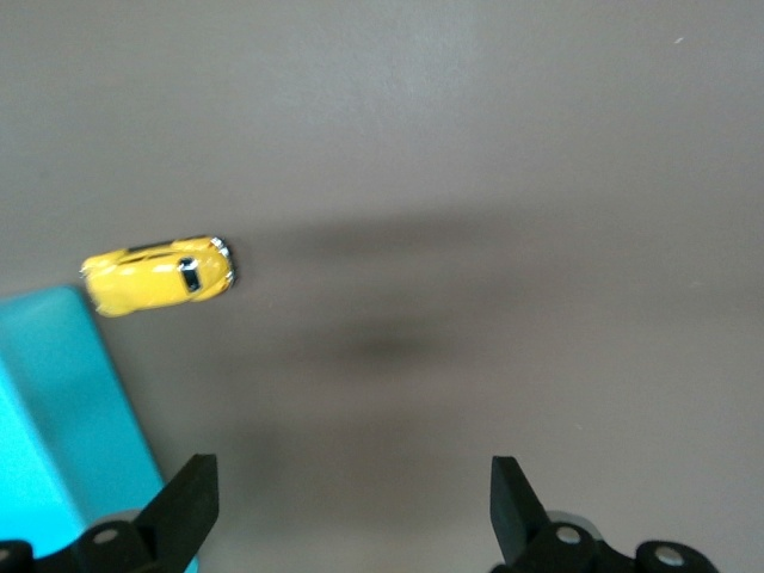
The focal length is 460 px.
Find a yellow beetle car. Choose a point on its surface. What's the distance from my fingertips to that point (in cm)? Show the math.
Where the fingertips would meet: at (356, 466), depth ≈ 16.4 cm
Yellow beetle car: at (192, 269), depth ≈ 33.1 cm
Ahead = object depth - fingertip depth = 33.1 - 16.4 = 16.7 cm
Right of the fingertips ≈ -12.8 cm
Down from the fingertips ≈ -7.8 cm
Distance = sqrt(ahead^2 + right^2 + down^2) = sqrt(16.7^2 + (-12.8)^2 + (-7.8)^2) = 22.4 cm
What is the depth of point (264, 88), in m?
0.319
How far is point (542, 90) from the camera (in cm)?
32.1
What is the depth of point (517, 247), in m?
0.356
